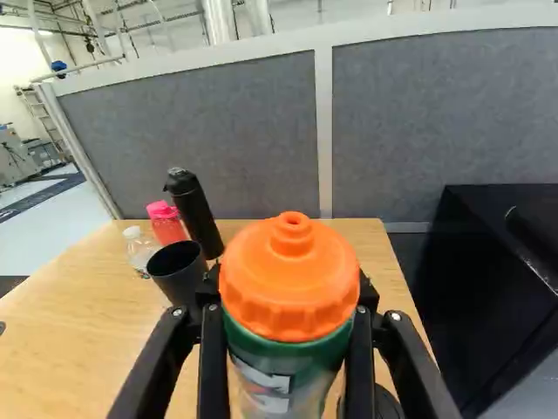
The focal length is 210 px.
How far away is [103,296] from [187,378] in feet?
1.143

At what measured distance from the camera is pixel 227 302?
0.089m

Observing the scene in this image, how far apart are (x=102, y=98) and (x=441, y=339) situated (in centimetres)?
127.4

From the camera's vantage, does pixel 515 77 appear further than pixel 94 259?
No

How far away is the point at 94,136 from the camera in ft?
2.280

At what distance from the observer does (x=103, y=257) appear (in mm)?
662

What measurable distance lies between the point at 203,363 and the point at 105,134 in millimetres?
893

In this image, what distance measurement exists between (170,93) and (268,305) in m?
0.720

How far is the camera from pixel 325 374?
106 millimetres

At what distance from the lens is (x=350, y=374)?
0.090 metres

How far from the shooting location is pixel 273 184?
694 mm

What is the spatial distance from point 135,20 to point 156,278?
639.9cm

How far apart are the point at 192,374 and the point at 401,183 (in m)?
0.686

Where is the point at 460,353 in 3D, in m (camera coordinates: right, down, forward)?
(0.444, 0.344, 0.523)

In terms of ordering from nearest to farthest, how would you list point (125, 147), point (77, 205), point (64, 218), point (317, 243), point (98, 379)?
point (317, 243)
point (98, 379)
point (125, 147)
point (64, 218)
point (77, 205)

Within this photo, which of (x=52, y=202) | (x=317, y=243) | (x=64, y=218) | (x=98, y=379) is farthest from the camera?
(x=52, y=202)

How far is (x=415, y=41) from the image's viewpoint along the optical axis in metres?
0.449

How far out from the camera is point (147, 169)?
73.4 cm

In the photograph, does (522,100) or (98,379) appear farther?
(522,100)

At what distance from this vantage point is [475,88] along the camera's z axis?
0.474 metres

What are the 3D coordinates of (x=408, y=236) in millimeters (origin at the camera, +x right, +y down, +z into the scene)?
(420, 64, 723)

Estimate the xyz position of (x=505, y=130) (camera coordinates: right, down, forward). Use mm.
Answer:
(546, -221, 509)

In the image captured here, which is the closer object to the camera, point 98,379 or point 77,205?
point 98,379
